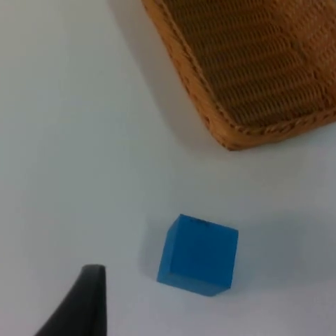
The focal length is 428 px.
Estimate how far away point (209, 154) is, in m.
0.43
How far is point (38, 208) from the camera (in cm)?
38.1
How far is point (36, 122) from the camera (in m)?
0.42
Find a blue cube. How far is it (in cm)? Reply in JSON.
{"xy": [199, 253], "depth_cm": 33.2}
